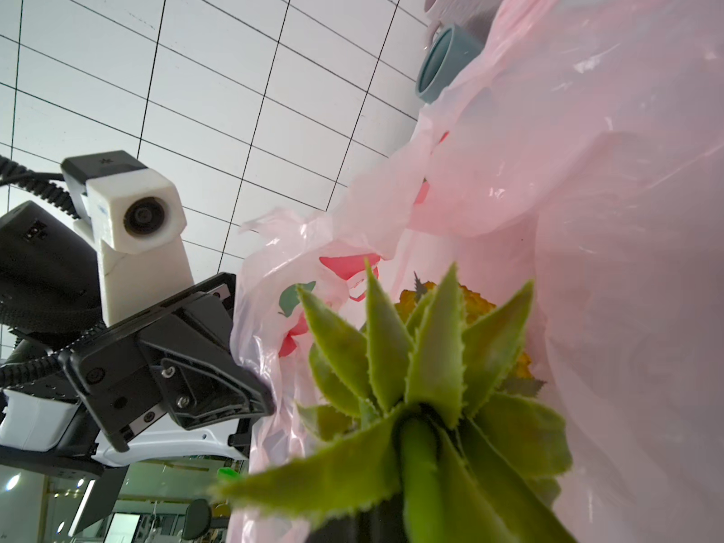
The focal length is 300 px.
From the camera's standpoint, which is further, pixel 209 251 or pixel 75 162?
pixel 209 251

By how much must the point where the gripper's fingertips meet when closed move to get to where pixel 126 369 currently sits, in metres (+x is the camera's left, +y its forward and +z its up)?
(0.131, 0.072, 0.001)

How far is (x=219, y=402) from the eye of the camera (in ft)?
0.562

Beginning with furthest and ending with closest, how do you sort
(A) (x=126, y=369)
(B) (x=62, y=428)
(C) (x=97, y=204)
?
(B) (x=62, y=428) → (A) (x=126, y=369) → (C) (x=97, y=204)

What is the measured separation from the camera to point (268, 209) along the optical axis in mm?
592

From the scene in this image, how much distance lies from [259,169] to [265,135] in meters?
0.057

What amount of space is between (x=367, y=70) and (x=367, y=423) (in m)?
0.606

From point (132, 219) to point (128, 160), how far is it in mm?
35

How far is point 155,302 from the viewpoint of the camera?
0.188 meters

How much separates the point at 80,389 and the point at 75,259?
0.097 metres

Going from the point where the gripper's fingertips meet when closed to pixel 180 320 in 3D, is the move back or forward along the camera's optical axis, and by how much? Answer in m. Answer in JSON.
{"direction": "forward", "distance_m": 0.078}

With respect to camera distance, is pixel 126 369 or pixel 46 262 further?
pixel 46 262

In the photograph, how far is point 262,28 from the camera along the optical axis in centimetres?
49.7

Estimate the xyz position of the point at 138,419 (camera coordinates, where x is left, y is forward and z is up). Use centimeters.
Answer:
(13.3, 18.1, -8.2)

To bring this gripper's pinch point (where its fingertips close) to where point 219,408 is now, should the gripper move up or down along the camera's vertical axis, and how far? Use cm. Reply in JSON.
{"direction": "down", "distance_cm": 2.1}

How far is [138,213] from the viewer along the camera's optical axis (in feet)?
0.500

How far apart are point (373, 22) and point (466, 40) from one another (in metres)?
0.287

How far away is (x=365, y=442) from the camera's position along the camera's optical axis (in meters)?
0.062

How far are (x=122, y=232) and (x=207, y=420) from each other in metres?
0.106

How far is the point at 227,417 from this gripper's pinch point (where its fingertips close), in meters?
0.109

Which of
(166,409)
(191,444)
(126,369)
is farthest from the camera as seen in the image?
(191,444)

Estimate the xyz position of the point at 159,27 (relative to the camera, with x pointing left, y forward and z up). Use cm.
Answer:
(31.1, 46.8, 35.0)

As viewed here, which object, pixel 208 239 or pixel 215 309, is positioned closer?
pixel 215 309

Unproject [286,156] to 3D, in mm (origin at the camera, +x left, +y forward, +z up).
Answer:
(141, 568, 200)

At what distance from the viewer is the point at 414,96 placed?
583 mm

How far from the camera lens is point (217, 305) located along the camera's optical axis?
0.618ft

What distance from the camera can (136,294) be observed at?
0.177 m
